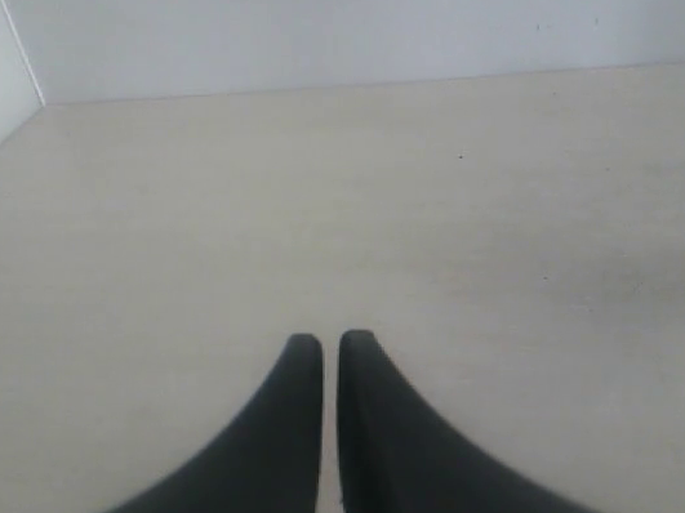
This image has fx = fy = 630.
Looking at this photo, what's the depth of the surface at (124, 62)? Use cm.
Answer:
66.5 centimeters
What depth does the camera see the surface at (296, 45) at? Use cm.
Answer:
63.6 centimeters
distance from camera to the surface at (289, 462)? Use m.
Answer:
0.072 meters
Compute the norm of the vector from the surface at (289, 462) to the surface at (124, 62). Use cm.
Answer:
67.4 centimeters
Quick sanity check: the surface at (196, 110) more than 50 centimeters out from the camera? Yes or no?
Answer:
yes
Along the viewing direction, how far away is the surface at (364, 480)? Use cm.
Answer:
7.8 centimeters
